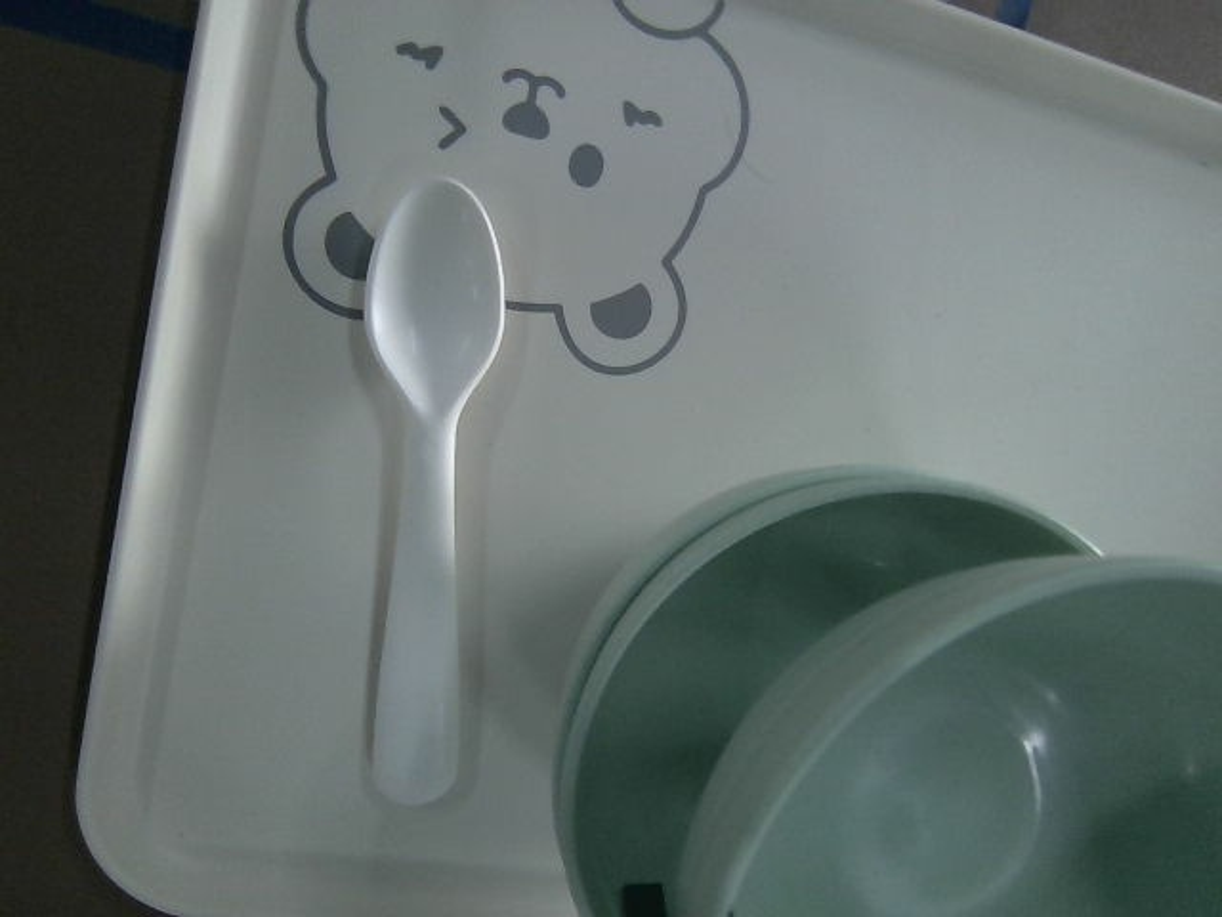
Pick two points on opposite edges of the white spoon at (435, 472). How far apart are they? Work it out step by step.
True size ~ 16.0 cm
Opposite edges: (435, 180), (435, 799)
Size in pixels = 799 - 180 = 619 px
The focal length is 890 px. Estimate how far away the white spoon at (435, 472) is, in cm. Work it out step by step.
Distance from the camera = focal length * true size / size in pixels = 890 * 16.0 / 619 = 23.0 cm
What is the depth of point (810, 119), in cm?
23.7
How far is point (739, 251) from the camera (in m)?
0.24
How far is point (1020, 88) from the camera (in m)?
0.25
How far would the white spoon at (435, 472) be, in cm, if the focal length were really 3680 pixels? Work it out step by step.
Distance from the camera = focal length * true size / size in pixels = 3680 * 16.0 / 619 = 95.1 cm
